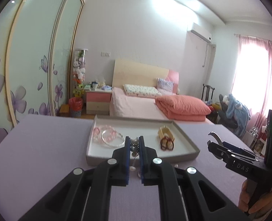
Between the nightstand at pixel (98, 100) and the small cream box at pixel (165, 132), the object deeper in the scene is the nightstand.
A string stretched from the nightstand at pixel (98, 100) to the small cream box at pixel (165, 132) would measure 5.4 ft.
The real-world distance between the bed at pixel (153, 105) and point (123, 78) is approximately 2.8 ft.
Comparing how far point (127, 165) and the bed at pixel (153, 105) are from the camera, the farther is the bed at pixel (153, 105).
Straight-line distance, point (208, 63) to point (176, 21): 4.9 ft.
